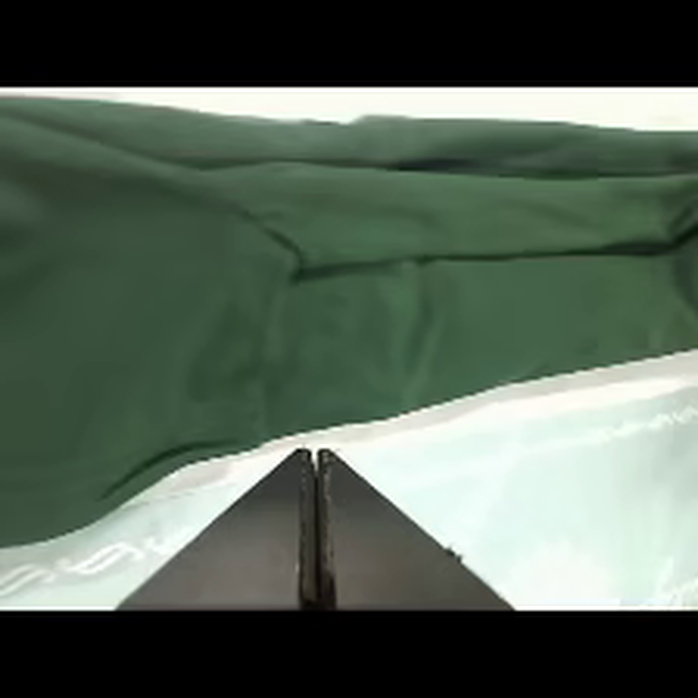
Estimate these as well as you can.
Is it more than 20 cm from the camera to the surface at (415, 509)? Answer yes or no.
yes
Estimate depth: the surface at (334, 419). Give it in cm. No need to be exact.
It's 35 cm away.
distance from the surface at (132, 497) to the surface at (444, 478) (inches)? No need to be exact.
It's about 7 in.
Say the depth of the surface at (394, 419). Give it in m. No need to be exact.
Approximately 0.38 m.
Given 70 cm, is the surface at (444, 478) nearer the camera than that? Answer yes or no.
yes
